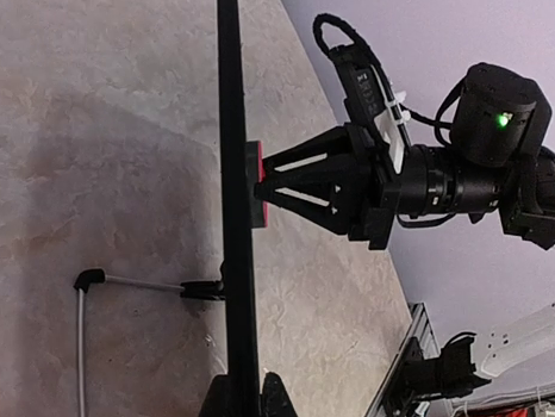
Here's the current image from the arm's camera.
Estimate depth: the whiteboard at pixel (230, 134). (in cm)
Around 9.2cm.
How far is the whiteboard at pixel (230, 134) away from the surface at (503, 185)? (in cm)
Around 28.7cm.
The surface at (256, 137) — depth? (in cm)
Around 52.7cm.
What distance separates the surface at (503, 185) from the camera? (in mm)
Around 305mm.
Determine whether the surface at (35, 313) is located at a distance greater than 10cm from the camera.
Yes.
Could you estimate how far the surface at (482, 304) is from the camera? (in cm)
Around 78.1cm.
